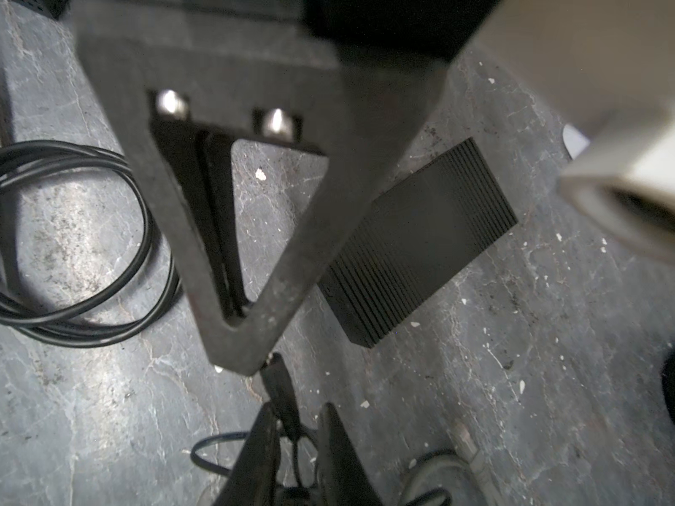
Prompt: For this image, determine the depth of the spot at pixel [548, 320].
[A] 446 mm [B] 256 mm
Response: [B] 256 mm

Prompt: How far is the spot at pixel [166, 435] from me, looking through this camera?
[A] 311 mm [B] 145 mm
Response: [B] 145 mm

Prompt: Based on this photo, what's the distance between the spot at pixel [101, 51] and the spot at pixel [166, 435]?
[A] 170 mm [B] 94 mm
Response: [A] 170 mm

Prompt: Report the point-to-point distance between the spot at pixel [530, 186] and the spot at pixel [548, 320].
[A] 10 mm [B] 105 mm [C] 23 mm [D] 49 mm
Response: [B] 105 mm

